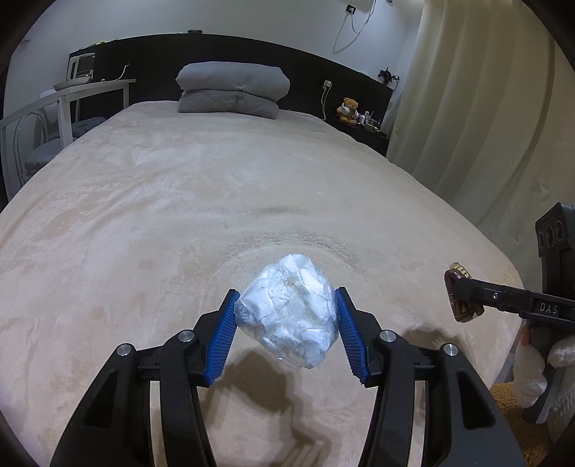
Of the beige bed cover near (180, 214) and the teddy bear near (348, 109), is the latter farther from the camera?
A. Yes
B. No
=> A. Yes
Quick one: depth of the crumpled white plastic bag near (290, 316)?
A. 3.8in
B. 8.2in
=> A. 3.8in
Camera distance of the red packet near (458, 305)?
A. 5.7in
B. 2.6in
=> A. 5.7in
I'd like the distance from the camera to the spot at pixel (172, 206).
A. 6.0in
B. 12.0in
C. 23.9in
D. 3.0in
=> B. 12.0in
